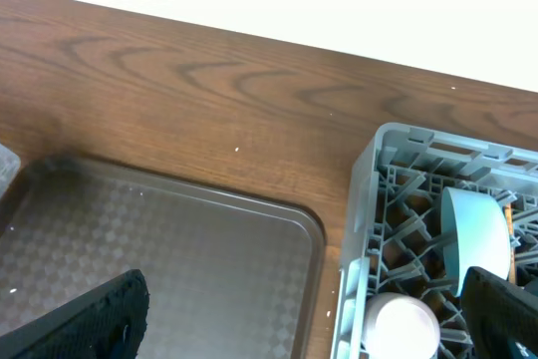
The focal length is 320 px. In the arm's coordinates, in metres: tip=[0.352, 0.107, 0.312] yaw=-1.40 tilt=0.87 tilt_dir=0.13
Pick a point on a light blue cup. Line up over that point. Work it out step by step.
Light blue cup: at (473, 239)
Spot straight below the gripper: (283, 321)
Error right in the picture ~ 0.175 m
Error up in the picture ~ 0.068 m
Picture right, in the arm's axes = (cos(yaw), sin(yaw)) = (cos(-1.40), sin(-1.40)) = (0.170, -0.985)
Picture up, in the arm's axes = (-sin(yaw), cos(yaw)) = (0.985, 0.170)
Move = error right * picture right + error up * picture up = 0.175 * (0.170, -0.985) + 0.068 * (0.985, 0.170) = (0.097, -0.161) m
Target = tip + move = (0.352, 0.107) + (0.097, -0.161) = (0.449, -0.054) m
Distance to move = sqrt(0.097**2 + (-0.161)**2) = 0.188 m
Lined up before moving (within 0.02 m)? 0.188 >= 0.02, so no
